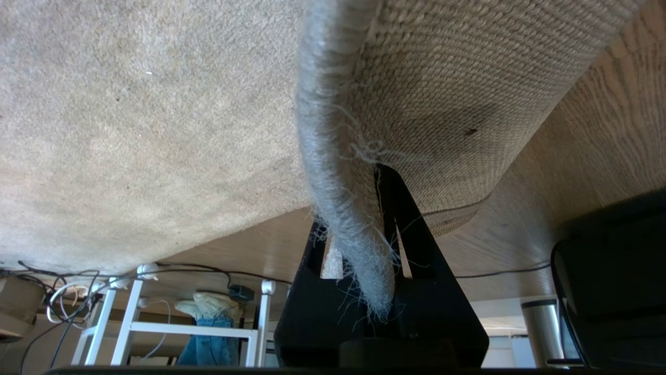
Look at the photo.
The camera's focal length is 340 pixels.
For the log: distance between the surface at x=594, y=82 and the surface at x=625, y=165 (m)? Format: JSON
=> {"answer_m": 0.199}
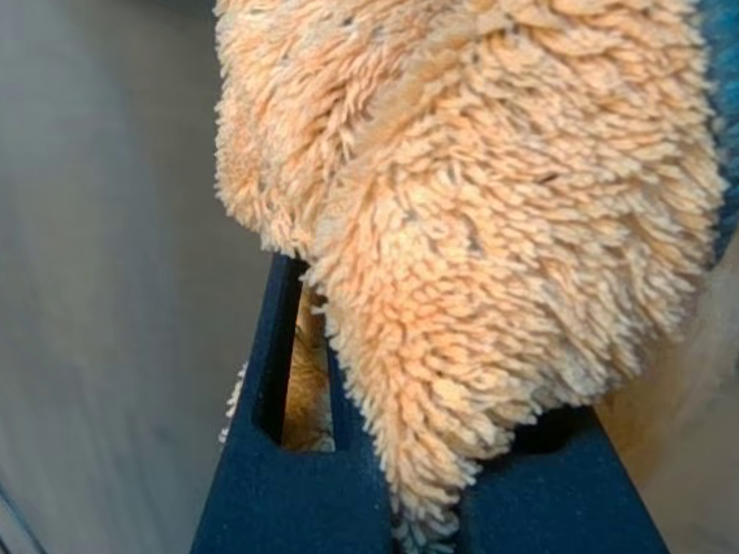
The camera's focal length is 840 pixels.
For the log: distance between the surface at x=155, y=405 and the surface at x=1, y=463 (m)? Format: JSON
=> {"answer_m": 0.352}
